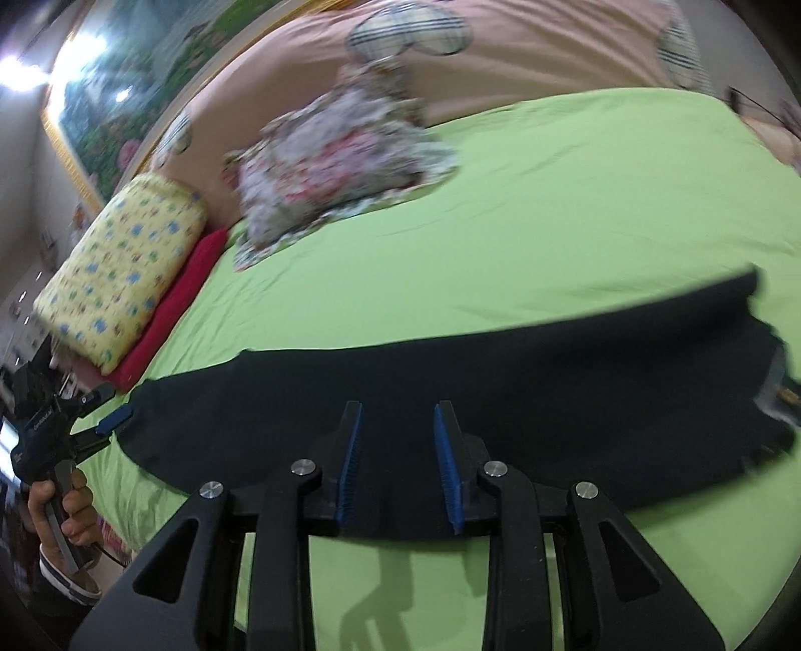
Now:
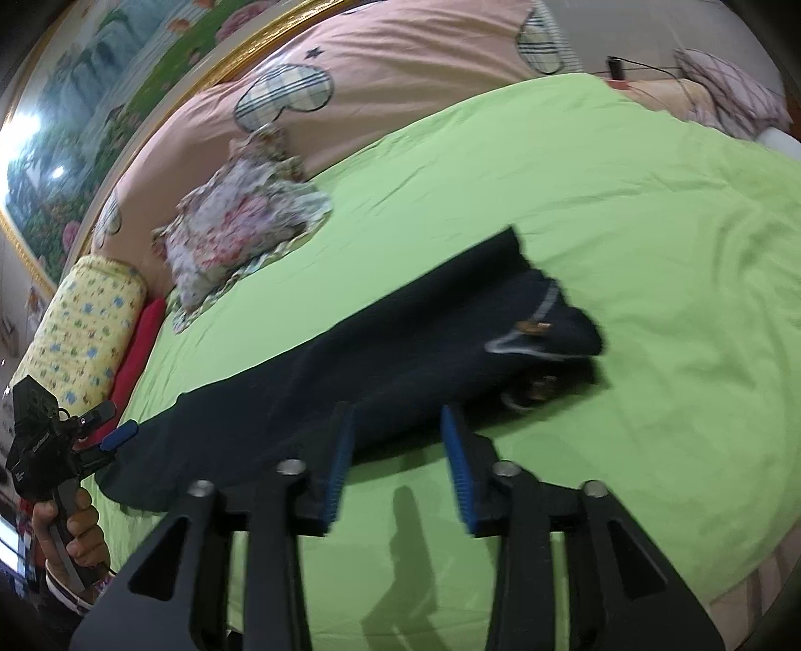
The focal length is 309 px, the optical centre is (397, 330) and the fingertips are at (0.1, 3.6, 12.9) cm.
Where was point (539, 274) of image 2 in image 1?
[766, 330]
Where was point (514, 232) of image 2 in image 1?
[755, 272]
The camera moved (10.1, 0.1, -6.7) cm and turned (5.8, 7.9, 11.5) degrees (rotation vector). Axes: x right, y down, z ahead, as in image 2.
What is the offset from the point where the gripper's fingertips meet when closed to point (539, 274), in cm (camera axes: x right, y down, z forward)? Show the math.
Match in image 1: (766, 330)
Lens distortion: too large to triangulate
Depth by eye ≈ 16.1 cm
Right of the camera ≈ 8.1 cm
Down from the camera ≈ -3.2 cm
Offset = (right, down, depth) − fingertips = (8.1, -3.2, 16.1) − (0.1, 3.6, 12.9) = (8.0, -6.8, 3.2) cm
Between the fingers? no
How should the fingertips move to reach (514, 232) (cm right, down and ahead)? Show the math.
Match in image 1: (755, 272)
Lens distortion: too large to triangulate
Depth by eye ≈ 16.6 cm
Right of the camera ≈ 6.9 cm
Down from the camera ≈ -5.8 cm
Offset = (right, down, depth) − fingertips = (6.9, -5.8, 16.6) − (0.1, 3.6, 12.9) = (6.8, -9.4, 3.7) cm
Between the fingers? no
